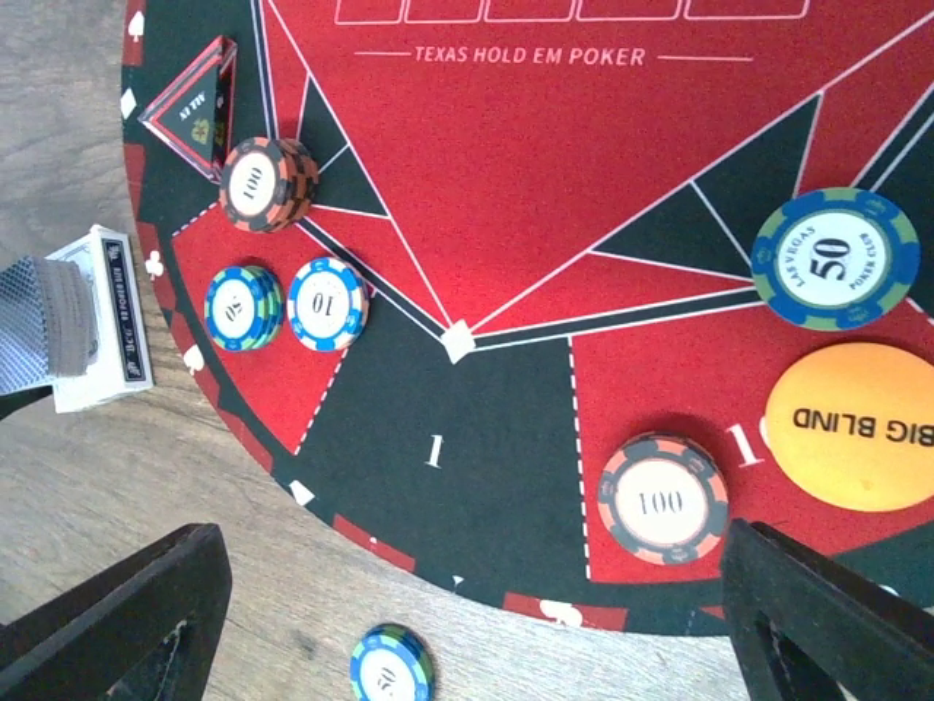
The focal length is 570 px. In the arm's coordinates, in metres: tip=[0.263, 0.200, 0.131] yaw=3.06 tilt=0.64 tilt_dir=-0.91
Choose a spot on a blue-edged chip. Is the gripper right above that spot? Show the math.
Blue-edged chip: pixel (838, 251)
Going straight down, the gripper lands at: (614, 461)
Offset right in the picture: about 0.062 m
Offset up in the picture: about 0.063 m
Picture right, in the arm's axes = (cos(yaw), sin(yaw)) = (cos(3.06), sin(3.06)) = (-0.997, 0.082)
Picture up, in the arm's axes = (-sin(yaw), cos(yaw)) = (-0.082, -0.997)
Move = offset right * picture right + offset up * picture up = 0.062 * (-0.997, 0.082) + 0.063 * (-0.082, -0.997) = (-0.067, -0.058) m
Goal = tip + move = (0.263, 0.200) + (-0.067, -0.058) = (0.196, 0.142) m
Distance to move = sqrt((-0.067)^2 + (-0.058)^2) = 0.089 m
Lined up (within 0.02 m)? 0.089 >= 0.02, so no
